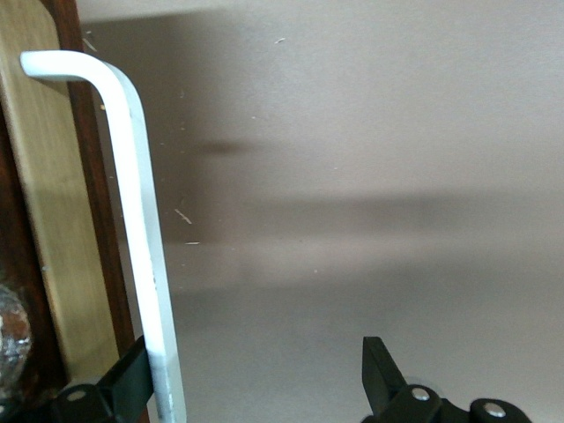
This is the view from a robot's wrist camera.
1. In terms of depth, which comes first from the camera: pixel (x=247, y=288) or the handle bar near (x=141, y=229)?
the handle bar near (x=141, y=229)
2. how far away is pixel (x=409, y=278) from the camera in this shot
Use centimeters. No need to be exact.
around 27 cm
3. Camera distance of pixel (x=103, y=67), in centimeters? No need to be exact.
around 11 cm
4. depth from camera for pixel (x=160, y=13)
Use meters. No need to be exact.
around 0.24 m
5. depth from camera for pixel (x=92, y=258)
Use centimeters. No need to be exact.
around 15 cm
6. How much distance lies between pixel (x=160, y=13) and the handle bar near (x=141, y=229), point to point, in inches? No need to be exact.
around 8 in
